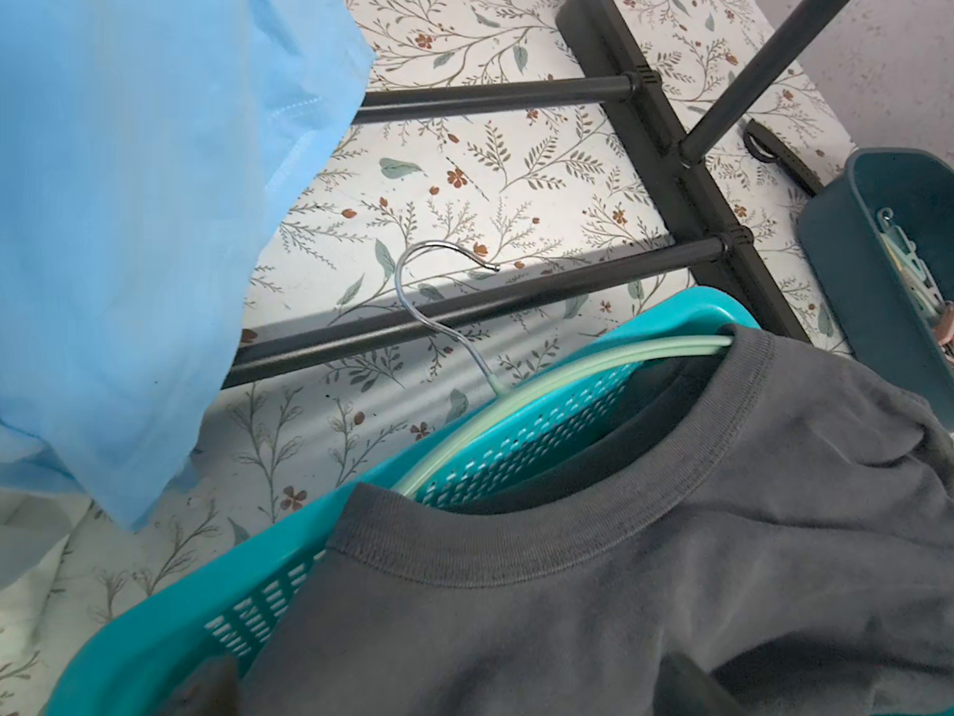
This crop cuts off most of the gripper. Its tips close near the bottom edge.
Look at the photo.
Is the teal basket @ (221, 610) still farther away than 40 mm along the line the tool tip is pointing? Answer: Yep.
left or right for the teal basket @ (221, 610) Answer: Left.
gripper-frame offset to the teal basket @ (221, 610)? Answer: Left: 78 mm, down: 52 mm and forward: 61 mm.
